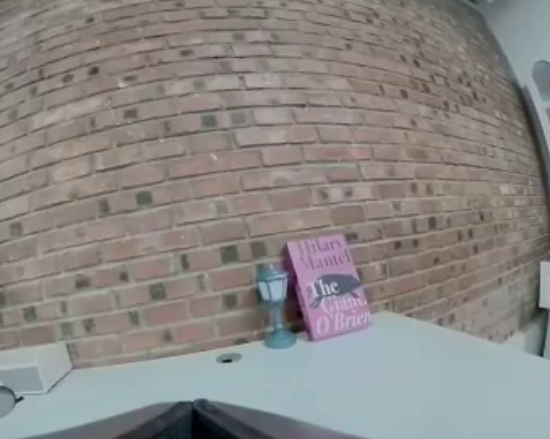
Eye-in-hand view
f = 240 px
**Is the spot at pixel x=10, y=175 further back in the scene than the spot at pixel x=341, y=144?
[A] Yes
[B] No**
B

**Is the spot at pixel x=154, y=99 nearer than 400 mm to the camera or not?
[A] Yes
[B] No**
B

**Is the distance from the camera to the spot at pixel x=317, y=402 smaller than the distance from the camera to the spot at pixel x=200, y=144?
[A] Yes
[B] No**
A

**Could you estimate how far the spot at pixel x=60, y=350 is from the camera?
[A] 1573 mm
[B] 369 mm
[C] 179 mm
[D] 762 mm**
B

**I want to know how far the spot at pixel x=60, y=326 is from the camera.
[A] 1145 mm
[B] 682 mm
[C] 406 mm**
C

